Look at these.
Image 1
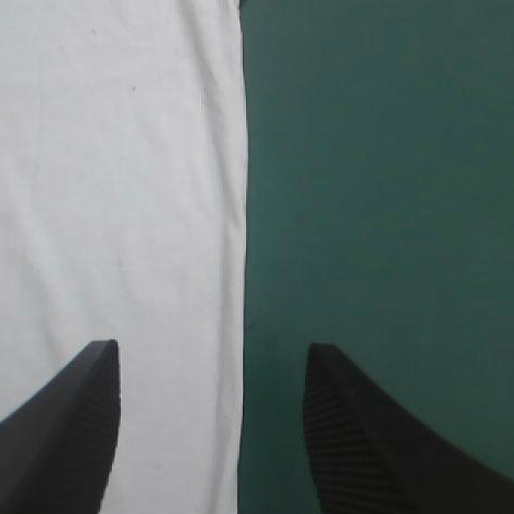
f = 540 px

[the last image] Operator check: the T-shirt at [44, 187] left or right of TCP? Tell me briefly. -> left
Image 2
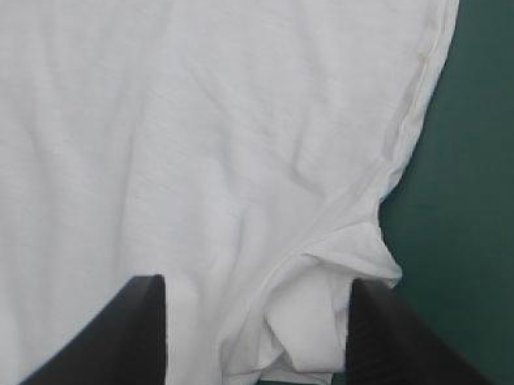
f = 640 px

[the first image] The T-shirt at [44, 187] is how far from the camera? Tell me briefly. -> Depth: 372 mm.
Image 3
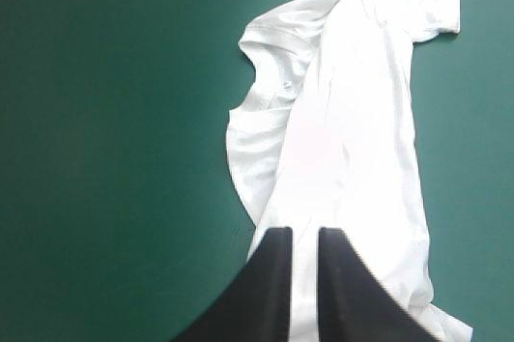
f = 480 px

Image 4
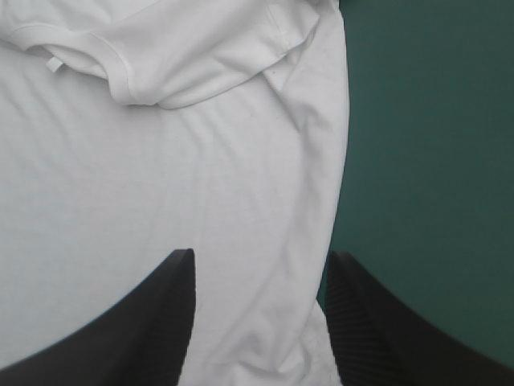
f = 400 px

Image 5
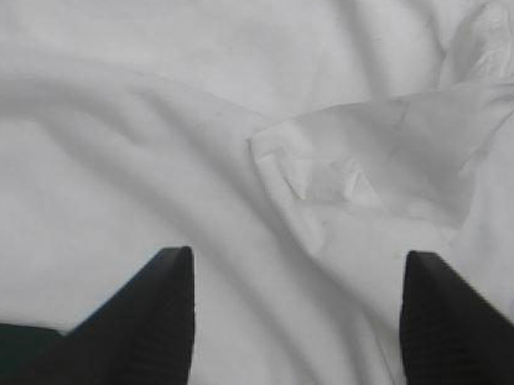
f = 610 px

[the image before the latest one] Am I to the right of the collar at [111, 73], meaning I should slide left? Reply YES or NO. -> YES
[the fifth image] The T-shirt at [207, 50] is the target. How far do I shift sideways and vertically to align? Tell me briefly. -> 46 mm left and 0 mm up.
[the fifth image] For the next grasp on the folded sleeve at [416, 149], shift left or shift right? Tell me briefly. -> The folded sleeve at [416, 149]? right.
